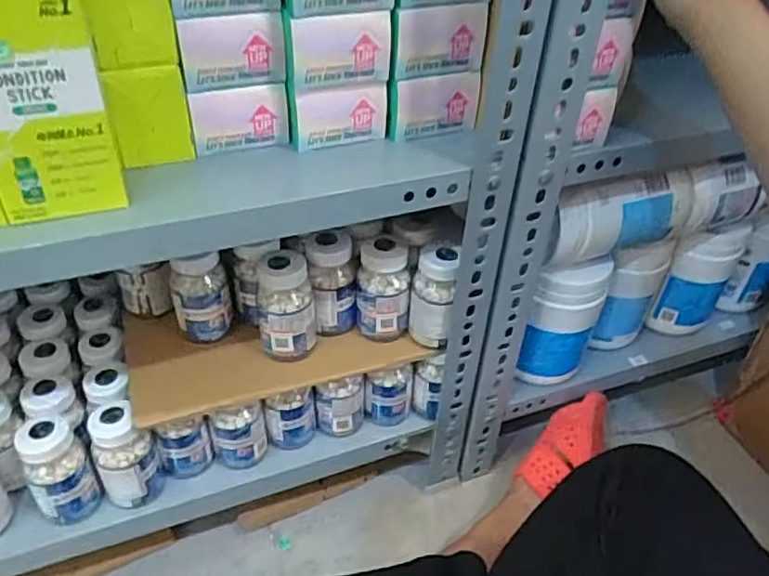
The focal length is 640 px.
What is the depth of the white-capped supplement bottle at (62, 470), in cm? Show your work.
Endpoints: (36, 417), (77, 522)
Actual size ≈ 9.6 cm
Size in the image = √((77 - 36)² + (522 - 417)²) = 113 px
Distance = focal length × actual size / size in the image = 640 × 9.6 / 113 = 54.4 cm
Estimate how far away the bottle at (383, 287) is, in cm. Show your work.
Endpoints: (383, 234), (383, 341)
Actual size ≈ 9.8 cm
Size in the image = 341 - 234 = 107 px
Distance = focal length × actual size / size in the image = 640 × 9.8 / 107 = 58.6 cm
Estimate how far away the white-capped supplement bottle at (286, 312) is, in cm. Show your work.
Endpoints: (280, 249), (290, 361)
Actual size ≈ 9.9 cm
Size in the image = √((290 - 280)² + (361 - 249)²) = 112 px
Distance = focal length × actual size / size in the image = 640 × 9.9 / 112 = 56.6 cm
